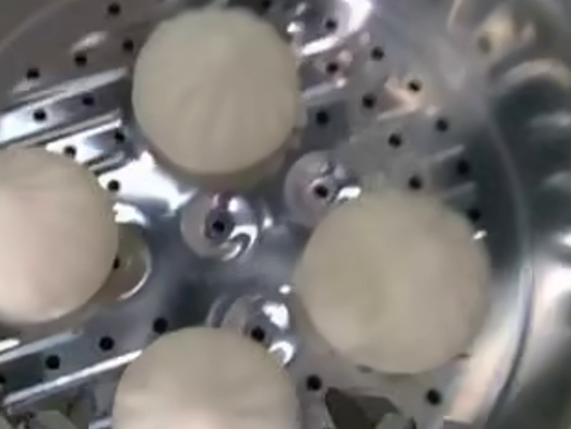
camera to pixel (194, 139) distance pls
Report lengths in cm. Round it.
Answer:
27 centimetres
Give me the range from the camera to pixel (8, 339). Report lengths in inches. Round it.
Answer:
10 inches
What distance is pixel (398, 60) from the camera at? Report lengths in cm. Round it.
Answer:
31 centimetres
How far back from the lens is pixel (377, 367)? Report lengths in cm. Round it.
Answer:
25 centimetres
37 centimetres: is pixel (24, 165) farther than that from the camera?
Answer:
nope
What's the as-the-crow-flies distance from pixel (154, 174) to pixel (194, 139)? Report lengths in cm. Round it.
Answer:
3 centimetres
